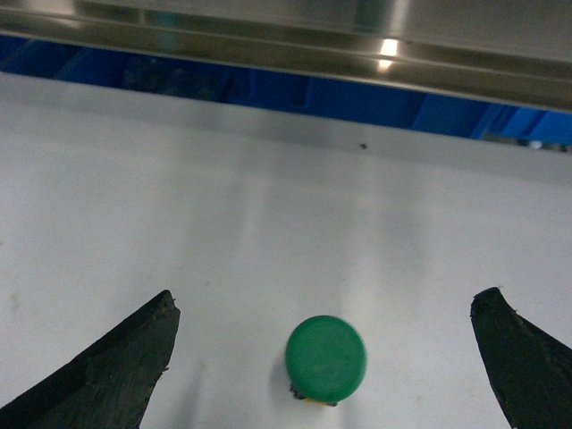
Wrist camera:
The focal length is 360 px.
Input: What's the green button near <326, 358>'s width (inches)?
Output: 1.4 inches
Input: Distance, the green button near <326, 358> to the table near <269, 197> (inches)?
Output: 6.0 inches
Input: what depth is the table near <269, 197> at
Use inches.
Output: 11.1 inches
